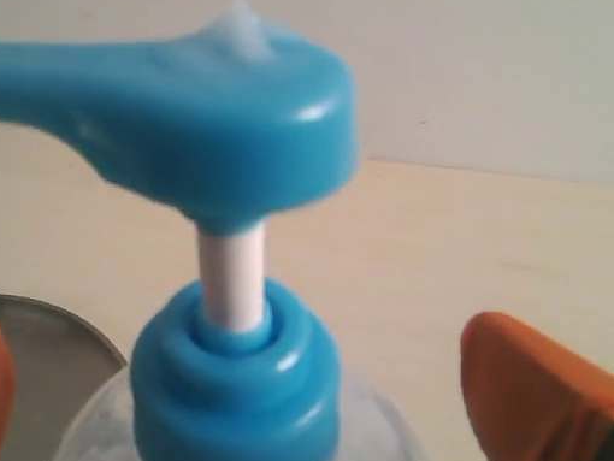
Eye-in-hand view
Operator: In this image, is the bottle less than 1.7 inches from the tips of the fingers?
Robot: nope
